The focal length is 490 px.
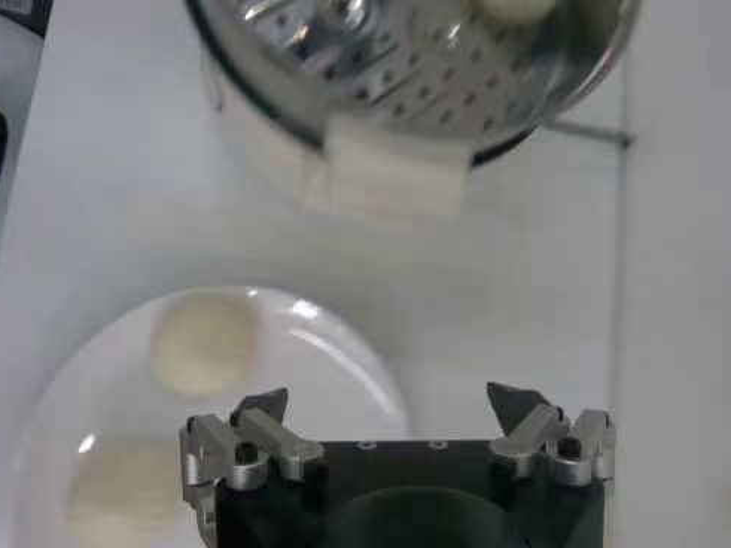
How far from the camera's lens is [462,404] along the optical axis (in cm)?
47.2

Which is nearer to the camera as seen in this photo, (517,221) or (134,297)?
(134,297)

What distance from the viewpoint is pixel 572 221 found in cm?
52.6

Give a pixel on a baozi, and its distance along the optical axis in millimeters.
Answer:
(200, 343), 409 millimeters

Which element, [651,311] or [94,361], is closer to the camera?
[94,361]

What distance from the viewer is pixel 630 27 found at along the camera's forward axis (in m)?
0.303

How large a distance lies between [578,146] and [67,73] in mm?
509

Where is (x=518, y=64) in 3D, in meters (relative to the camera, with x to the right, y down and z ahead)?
(0.114, -0.155, 0.365)

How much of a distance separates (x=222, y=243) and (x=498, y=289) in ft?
0.890

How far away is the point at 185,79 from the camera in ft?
1.482

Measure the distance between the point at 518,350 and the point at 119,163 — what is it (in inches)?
16.25

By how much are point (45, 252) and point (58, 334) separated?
69mm

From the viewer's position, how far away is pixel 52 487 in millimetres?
369

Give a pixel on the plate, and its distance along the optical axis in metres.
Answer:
[322, 358], 0.432 metres

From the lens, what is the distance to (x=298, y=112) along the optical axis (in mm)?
292

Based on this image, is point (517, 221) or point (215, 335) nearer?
point (215, 335)

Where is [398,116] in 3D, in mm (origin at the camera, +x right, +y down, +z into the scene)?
(22, -107, 338)

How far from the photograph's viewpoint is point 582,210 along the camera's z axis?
530 mm

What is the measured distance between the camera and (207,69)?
18.00 inches
